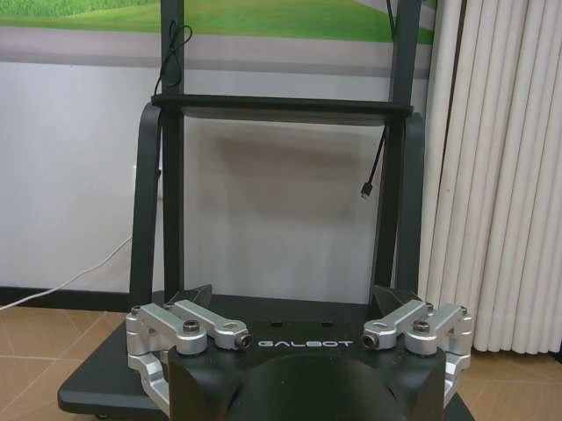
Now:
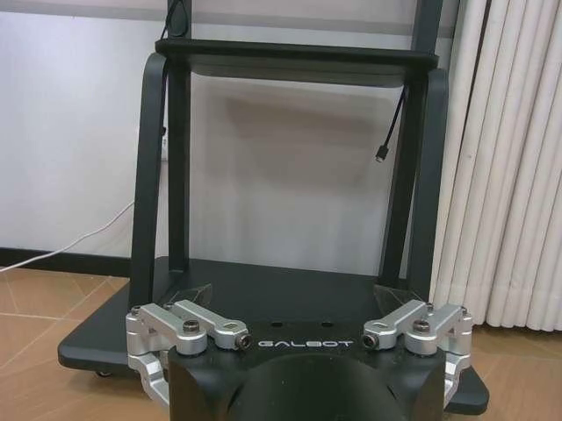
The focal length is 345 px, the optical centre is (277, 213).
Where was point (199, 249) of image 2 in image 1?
[194, 283]
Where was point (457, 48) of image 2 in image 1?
[431, 91]
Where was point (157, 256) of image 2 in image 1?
[154, 290]
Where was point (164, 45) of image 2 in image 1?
[159, 99]
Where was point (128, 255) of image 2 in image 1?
[126, 290]
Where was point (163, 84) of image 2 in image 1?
[158, 131]
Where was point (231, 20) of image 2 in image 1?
[221, 66]
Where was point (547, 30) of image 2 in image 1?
[510, 76]
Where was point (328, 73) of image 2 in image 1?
[313, 118]
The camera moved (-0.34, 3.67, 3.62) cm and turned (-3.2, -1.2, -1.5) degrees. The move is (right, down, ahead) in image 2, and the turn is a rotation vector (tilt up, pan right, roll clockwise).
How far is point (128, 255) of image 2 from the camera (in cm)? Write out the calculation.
Same point in image 1: (126, 290)
Lens distortion: small
Corrected for the turn = (126, 290) rotated by (3.2, 1.2, 1.5) degrees = (134, 266)
Shift in y = 266 - 255 = 11 px
Pixels from centre = 266 - 213 = 53 px
Depth = (focal length × move down - pixels from centre × move ahead) / shift = (345 × 3.67 - 53 × 3.62) / 11 = (1266.15 - 191.86) / 11 = 1074.29 / 11 = 97.7 cm
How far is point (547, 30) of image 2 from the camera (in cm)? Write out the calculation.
Same point in image 1: (510, 76)
Lens distortion: small
Corrected for the turn = (510, 76) rotated by (3.2, 1.2, 1.5) degrees = (530, 57)
Shift in y = 57 - 30 = 27 px
Pixels from centre = 57 - 213 = -156 px
Depth = (focal length × move down - pixels from centre × move ahead) / shift = (345 × 3.67 - (-156) × 3.62) / 27 = (1266.15 - (-564.72)) / 27 = 1830.87 / 27 = 67.8 cm
